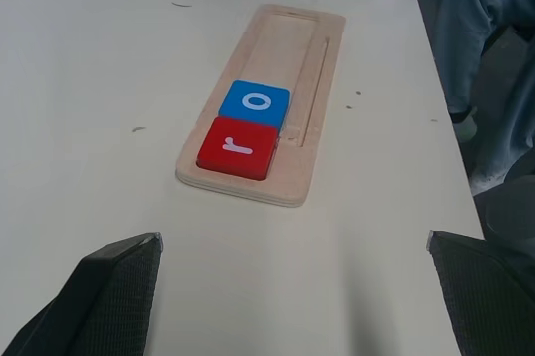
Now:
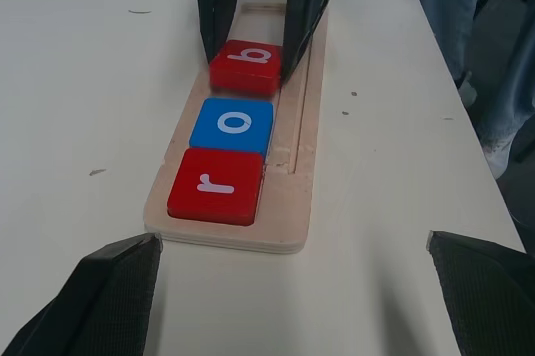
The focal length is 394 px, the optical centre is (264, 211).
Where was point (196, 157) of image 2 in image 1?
[223, 124]
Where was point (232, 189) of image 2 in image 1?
[251, 151]
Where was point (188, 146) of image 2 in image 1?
[217, 115]
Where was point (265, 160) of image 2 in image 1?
[279, 133]
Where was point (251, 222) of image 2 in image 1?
[263, 178]
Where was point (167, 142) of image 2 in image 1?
[197, 112]
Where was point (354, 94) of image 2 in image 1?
[359, 93]
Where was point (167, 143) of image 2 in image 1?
[197, 113]
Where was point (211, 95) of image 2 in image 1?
[239, 78]
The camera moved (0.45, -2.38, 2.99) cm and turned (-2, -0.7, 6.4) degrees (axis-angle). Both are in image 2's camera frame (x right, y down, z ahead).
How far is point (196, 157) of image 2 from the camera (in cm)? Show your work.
Same point in image 1: (223, 124)
Lens distortion: small
Corrected for the turn = (223, 124) rotated by (2, 0.7, -6.4) degrees = (217, 115)
Disparity in y = 115 − 157 = -42 px
Pixels from centre = 115 − 211 = -96 px
Depth = (focal length × move down − pixels from centre × move ahead) ÷ disparity = (394 × (-2.38) − (-96) × 2.99) ÷ (-42) = (-937.72 − (-287.04)) ÷ (-42) = -650.68 ÷ (-42) = 15.5 cm
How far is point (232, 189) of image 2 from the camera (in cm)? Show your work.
Same point in image 1: (251, 151)
Lens distortion: small
Corrected for the turn = (251, 151) rotated by (2, 0.7, -6.4) degrees = (248, 138)
Disparity in y = 138 − 189 = -51 px
Pixels from centre = 138 − 211 = -73 px
Depth = (focal length × move down − pixels from centre × move ahead) ÷ disparity = (394 × (-2.38) − (-73) × 2.99) ÷ (-51) = (-937.72 − (-218.27)) ÷ (-51) = -719.45 ÷ (-51) = 14.1 cm
